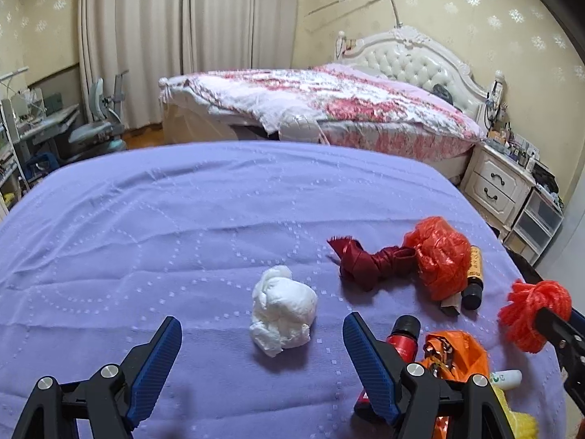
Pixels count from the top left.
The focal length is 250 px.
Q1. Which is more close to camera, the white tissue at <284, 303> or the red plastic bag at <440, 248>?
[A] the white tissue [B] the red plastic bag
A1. A

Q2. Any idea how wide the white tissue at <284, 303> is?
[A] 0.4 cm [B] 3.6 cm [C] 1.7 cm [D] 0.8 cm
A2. B

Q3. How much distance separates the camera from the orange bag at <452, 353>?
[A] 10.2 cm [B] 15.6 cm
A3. A

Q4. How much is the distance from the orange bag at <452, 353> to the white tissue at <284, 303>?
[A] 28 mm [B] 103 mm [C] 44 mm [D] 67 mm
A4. B

